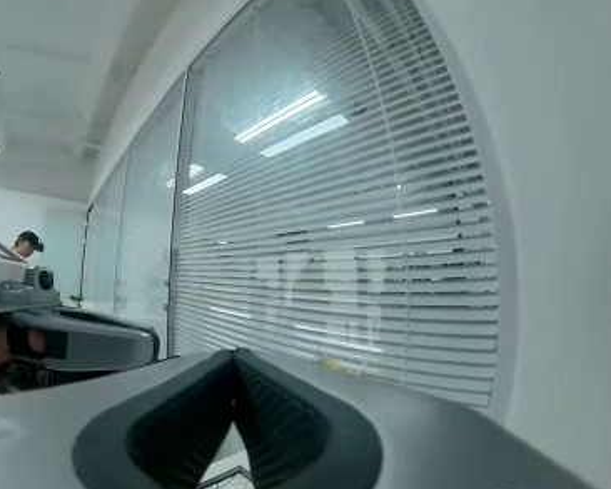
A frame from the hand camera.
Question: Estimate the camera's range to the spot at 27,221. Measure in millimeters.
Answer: Roughly 2889 mm

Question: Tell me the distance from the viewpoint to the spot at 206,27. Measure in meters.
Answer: Roughly 1.06 m

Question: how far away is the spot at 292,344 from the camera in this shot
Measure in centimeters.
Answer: Roughly 61 cm

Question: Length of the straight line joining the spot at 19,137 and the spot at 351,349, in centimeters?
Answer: Roughly 572 cm

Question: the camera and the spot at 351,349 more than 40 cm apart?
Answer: Yes

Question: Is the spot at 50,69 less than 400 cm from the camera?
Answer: Yes

